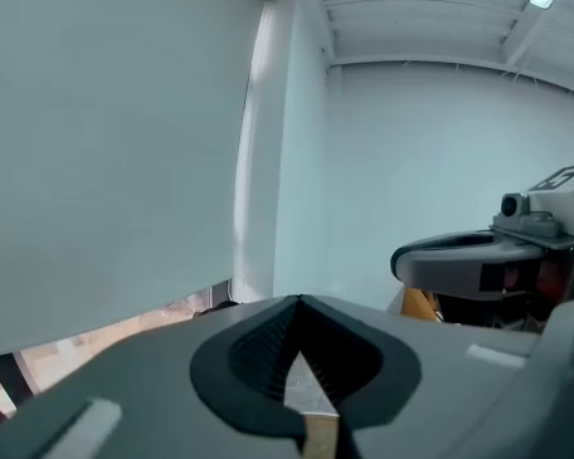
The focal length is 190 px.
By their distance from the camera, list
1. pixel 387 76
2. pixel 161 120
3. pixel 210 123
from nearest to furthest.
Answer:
pixel 161 120, pixel 210 123, pixel 387 76

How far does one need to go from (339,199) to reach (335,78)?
120.6 centimetres

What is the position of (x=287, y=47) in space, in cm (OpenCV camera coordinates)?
(-1.6, -89.5, 69.1)

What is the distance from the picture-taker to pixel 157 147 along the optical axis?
1.576ft

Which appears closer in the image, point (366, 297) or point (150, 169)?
point (150, 169)

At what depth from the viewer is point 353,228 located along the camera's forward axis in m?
1.672

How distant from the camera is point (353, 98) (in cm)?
144.7

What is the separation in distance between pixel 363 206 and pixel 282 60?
1297mm

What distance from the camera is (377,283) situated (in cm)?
167.0

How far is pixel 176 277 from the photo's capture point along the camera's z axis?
61.3 cm

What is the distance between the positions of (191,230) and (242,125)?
0.543 metres

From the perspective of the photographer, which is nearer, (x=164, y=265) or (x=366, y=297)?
(x=164, y=265)

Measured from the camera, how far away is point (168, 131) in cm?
49.6

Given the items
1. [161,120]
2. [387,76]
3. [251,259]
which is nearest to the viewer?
[161,120]

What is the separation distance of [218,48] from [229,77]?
0.135 m

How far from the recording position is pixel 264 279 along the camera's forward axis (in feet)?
2.937

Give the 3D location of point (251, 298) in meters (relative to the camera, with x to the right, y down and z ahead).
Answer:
(-0.182, 0.351, 0.945)

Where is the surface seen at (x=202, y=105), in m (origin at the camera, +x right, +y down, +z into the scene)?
(-0.323, -0.448, 0.585)

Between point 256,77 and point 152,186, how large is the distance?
2.418 ft

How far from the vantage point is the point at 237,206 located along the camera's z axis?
2.885ft

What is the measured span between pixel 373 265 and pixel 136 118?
1862 millimetres

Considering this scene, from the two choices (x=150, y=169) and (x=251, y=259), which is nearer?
(x=150, y=169)

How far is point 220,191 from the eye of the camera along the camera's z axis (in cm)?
77.2
